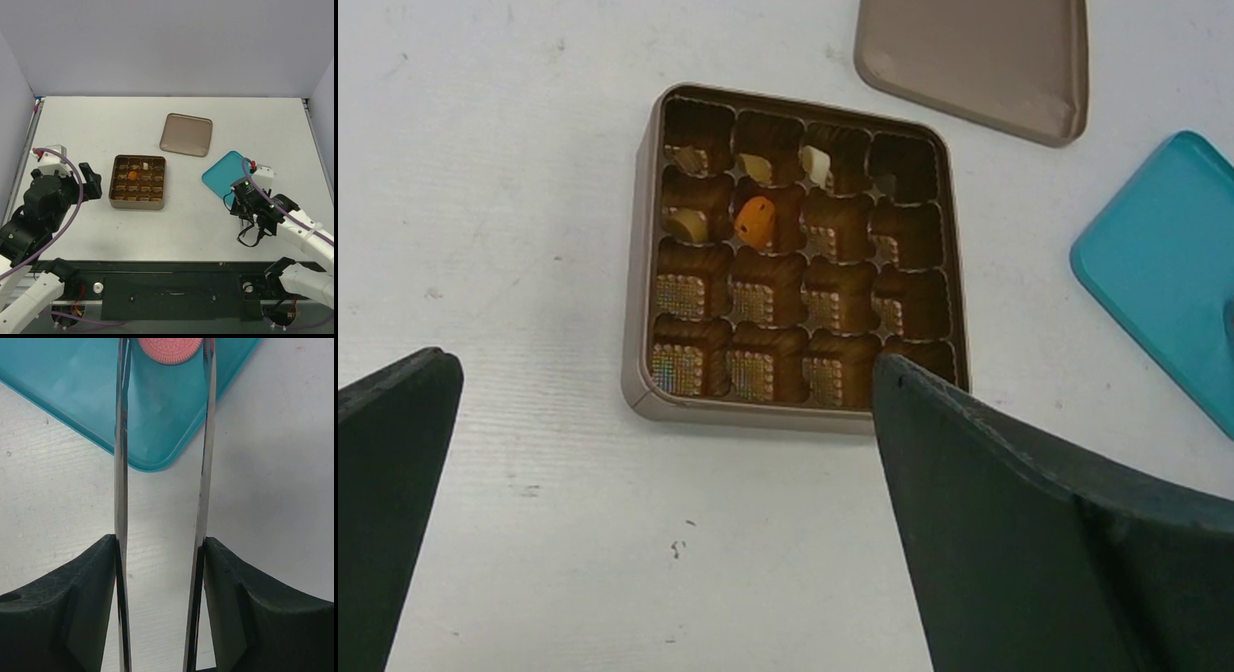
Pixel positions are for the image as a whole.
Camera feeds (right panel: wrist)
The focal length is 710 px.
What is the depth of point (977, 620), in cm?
9.6
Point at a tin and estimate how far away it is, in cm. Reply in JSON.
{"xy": [645, 281], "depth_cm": 37.2}
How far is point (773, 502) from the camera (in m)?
0.396
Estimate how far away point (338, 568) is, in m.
0.100
